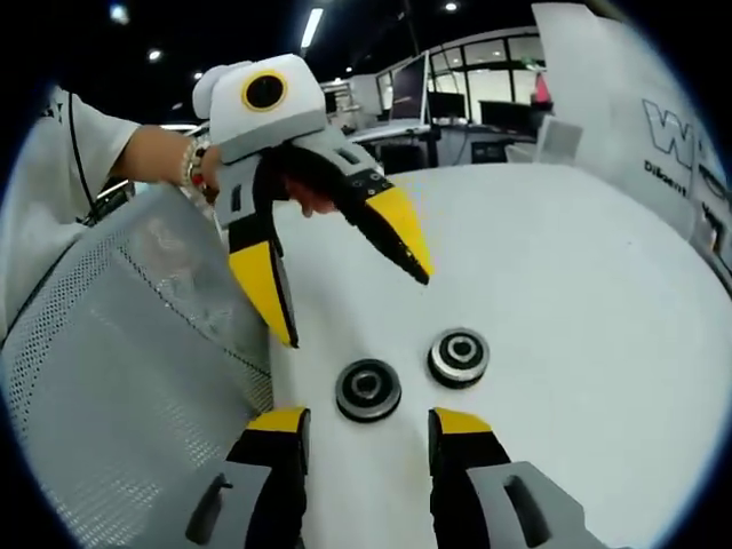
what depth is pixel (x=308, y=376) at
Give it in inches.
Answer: 6.9
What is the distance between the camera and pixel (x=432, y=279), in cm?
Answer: 24.0
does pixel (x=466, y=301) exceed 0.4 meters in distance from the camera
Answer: no
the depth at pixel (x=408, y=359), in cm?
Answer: 17.6
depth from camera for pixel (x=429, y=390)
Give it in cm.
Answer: 15.4
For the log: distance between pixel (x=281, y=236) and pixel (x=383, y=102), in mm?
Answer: 5037
